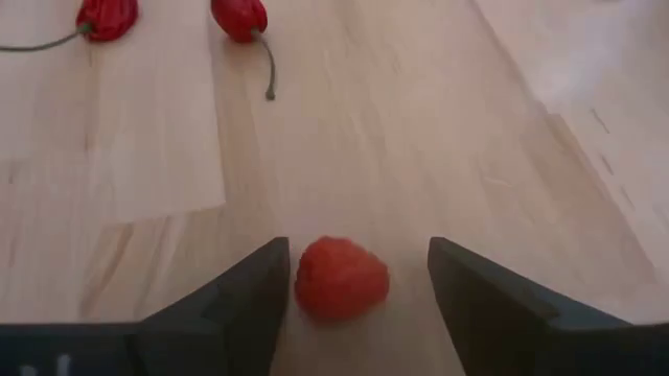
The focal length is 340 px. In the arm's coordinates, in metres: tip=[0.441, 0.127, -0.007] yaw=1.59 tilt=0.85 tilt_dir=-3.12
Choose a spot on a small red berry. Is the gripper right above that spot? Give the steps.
Small red berry: at (342, 276)
Where the gripper would land: (364, 247)
Gap right in the image ≈ -0.007 m
Gap up in the image ≈ -0.012 m
Image right, in the arm's axes = (cos(yaw), sin(yaw)) = (cos(1.59), sin(1.59)) = (-0.019, 1.000)
Image up, in the arm's axes = (-sin(yaw), cos(yaw)) = (-1.000, -0.019)
Move = gap right · image right + gap up · image up = -0.007 · (-0.019, 1.000) + (-0.012) · (-1.000, -0.019) = (0.012, -0.007) m
Target = tip + move = (0.441, 0.127) + (0.012, -0.007) = (0.453, 0.120) m
Distance to move = √(0.012² + (-0.007)²) = 0.014 m
Lined up (within 0.02 m)? 0.014 < 0.02, so yes
